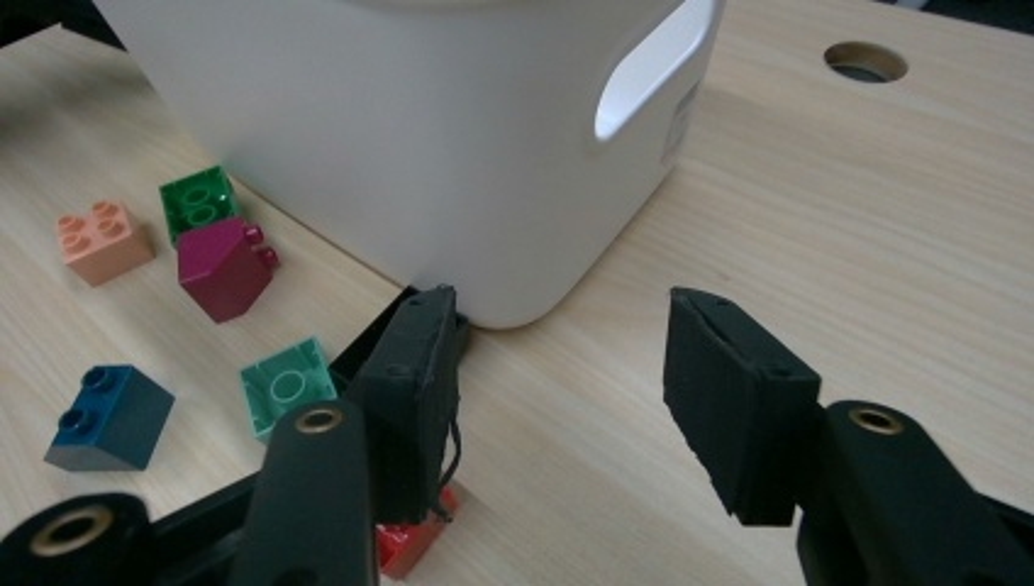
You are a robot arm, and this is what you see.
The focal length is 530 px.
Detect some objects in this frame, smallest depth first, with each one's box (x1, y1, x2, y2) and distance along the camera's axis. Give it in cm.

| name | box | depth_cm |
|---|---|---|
| white plastic bin | [98, 0, 722, 327] | 13.9 |
| red toy block | [376, 486, 458, 581] | 16.7 |
| dark blue toy block | [44, 366, 173, 471] | 19.3 |
| teal toy block | [239, 337, 337, 442] | 20.3 |
| red toy block | [178, 217, 278, 322] | 23.0 |
| red toy block | [56, 200, 154, 286] | 25.4 |
| green toy block | [161, 166, 239, 247] | 26.7 |

